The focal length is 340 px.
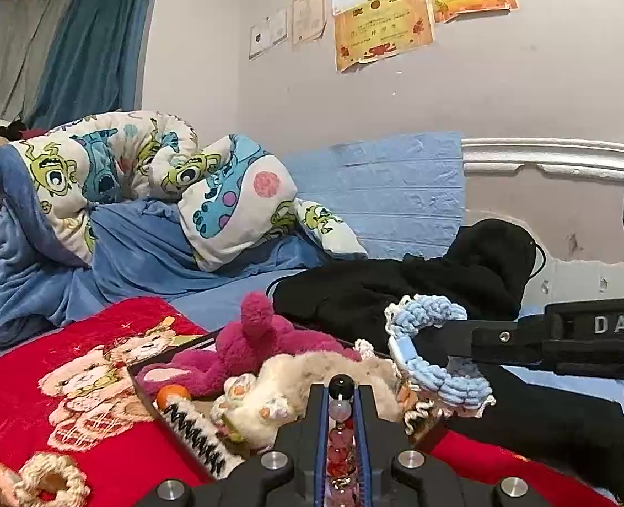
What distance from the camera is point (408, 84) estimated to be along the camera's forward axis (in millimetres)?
871

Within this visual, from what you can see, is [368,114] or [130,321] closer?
[130,321]

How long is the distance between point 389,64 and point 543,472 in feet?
3.45

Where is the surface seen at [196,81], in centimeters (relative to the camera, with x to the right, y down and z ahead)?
(-54.4, -82.2, 137.3)

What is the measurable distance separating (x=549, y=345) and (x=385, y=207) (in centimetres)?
91.2

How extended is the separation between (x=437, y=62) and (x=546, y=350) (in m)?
0.94

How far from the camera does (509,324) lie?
0.14m

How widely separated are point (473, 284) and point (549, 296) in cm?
34.3

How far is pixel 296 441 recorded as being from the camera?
8.6 centimetres

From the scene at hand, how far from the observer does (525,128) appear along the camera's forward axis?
25.69 inches

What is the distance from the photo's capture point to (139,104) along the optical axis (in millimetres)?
1240

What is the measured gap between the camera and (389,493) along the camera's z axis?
62 millimetres

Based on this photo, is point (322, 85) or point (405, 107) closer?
point (405, 107)

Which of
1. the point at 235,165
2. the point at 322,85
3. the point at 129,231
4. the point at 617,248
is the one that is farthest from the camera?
the point at 322,85

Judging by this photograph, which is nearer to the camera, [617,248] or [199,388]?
[199,388]

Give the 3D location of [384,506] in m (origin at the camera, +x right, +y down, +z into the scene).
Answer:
(0.016, 0.056, 0.058)

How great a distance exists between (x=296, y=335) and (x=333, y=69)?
1.04 meters

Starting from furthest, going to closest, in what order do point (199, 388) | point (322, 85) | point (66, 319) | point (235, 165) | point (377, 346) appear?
point (322, 85) → point (235, 165) → point (66, 319) → point (377, 346) → point (199, 388)

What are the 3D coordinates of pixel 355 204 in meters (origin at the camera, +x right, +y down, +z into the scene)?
(0.138, -0.158, 1.068)

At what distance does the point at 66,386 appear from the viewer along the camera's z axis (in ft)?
1.26

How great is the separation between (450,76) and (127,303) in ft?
3.27

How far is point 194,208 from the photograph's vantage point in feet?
3.08

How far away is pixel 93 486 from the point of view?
0.20 metres
